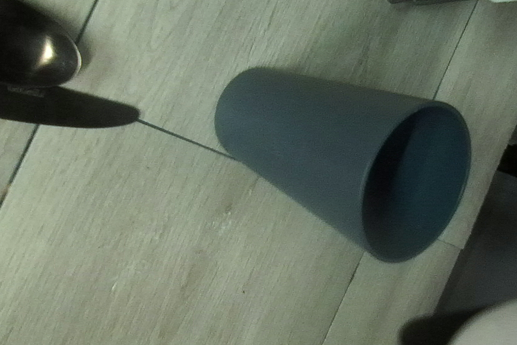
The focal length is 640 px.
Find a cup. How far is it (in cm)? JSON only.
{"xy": [311, 141], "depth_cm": 32.4}
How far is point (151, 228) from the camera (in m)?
0.401
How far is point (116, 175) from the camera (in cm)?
37.3
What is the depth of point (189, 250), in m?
0.427
